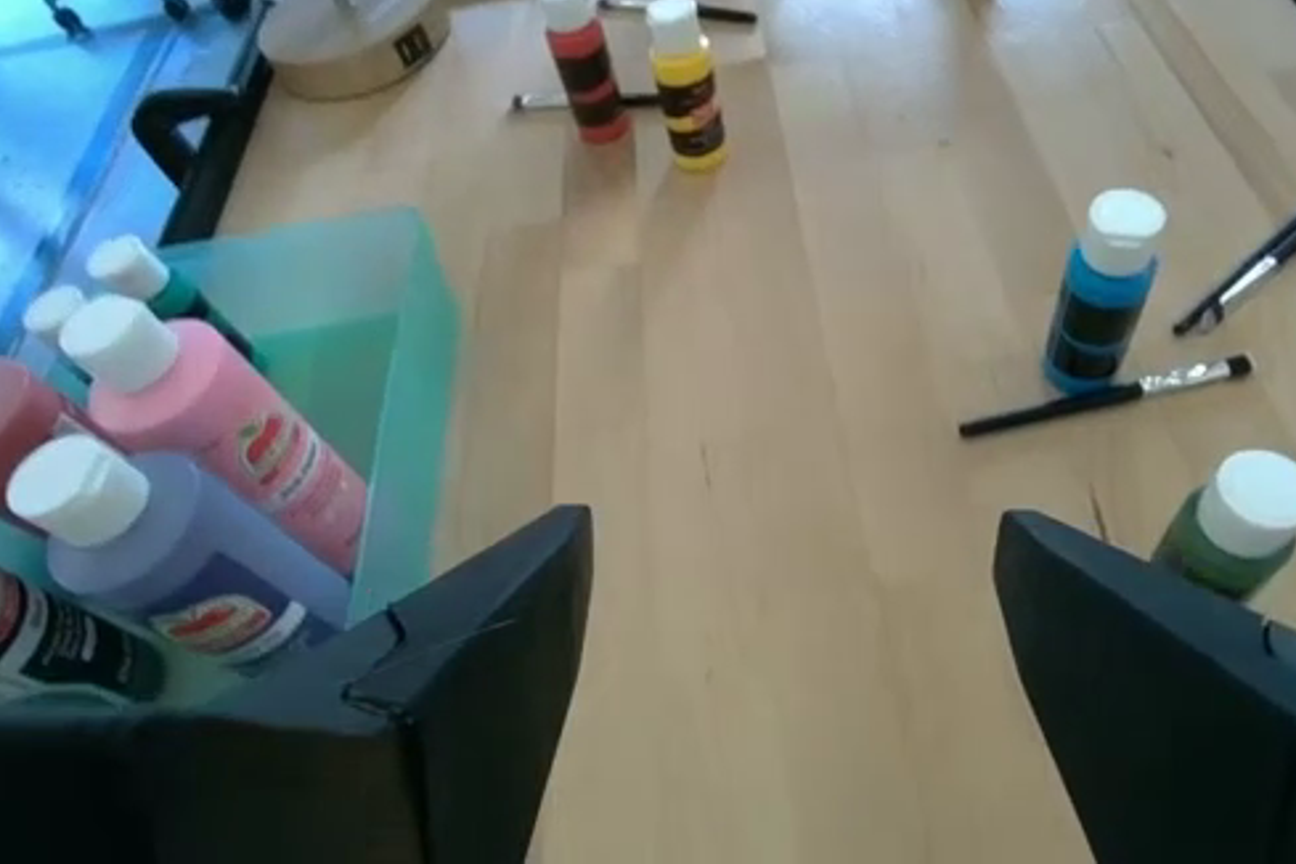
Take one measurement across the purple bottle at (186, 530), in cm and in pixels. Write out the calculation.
Physical size ≈ 4.9 cm
Edge pixels: (144, 622), (211, 478)
Size in pixels = √((211 − 144)² + (622 − 478)²) = 159 px
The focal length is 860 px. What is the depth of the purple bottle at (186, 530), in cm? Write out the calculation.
Distance from the camera = focal length × physical size / size in pixels = 860 × 4.9 / 159 = 26.5 cm
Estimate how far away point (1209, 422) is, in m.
0.377
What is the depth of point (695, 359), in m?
0.443
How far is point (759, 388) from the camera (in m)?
0.426
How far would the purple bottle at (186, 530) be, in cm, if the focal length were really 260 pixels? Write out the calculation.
Distance from the camera = focal length × physical size / size in pixels = 260 × 4.9 / 159 = 8.0 cm
